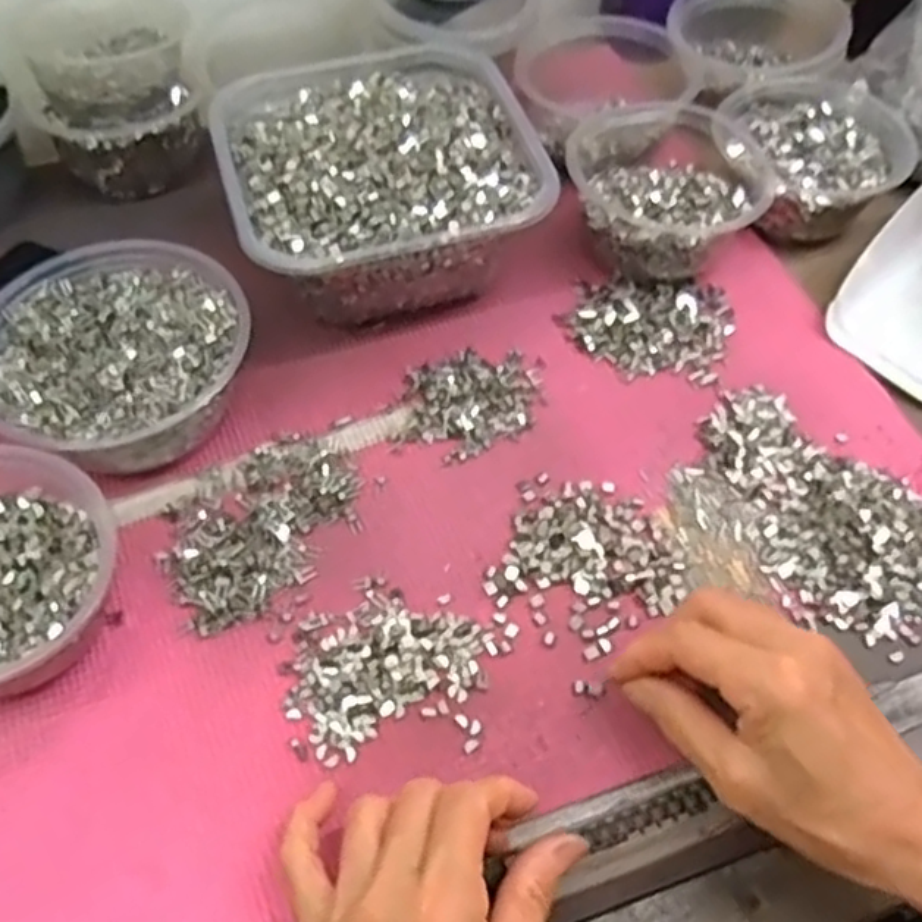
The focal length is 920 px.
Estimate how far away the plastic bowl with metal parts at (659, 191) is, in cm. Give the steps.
Edges: (568, 175), (775, 175)
Physical size: about 12.5 cm
Size in the image = 775 - 568 = 207 px
Depth = focal length * physical size / size in the image = 920 * 12.5 / 207 = 55.6 cm
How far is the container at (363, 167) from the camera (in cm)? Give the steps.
Edges: (232, 222), (544, 147)
Physical size: about 19.0 cm
Size in the image = sqrt((544 - 232)^2 + (222 - 147)^2) = 321 px
Depth = focal length * physical size / size in the image = 920 * 19.0 / 321 = 54.5 cm
